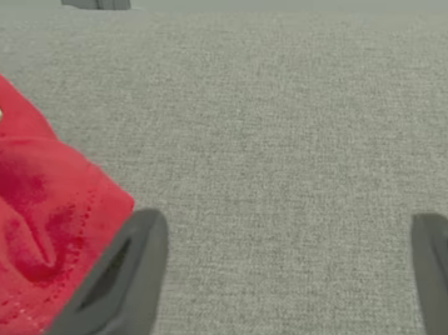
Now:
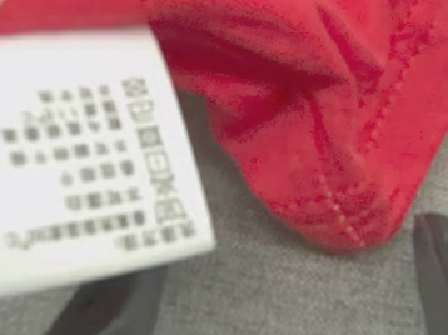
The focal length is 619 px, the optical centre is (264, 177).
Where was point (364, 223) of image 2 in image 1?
out of view
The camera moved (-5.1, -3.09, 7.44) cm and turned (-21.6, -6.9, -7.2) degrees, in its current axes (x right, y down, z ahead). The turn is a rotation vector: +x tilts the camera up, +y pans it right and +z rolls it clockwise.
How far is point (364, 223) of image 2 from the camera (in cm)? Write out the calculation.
In image 1: out of view, so can't triangulate
Depth by eye ≈ 10.0 cm
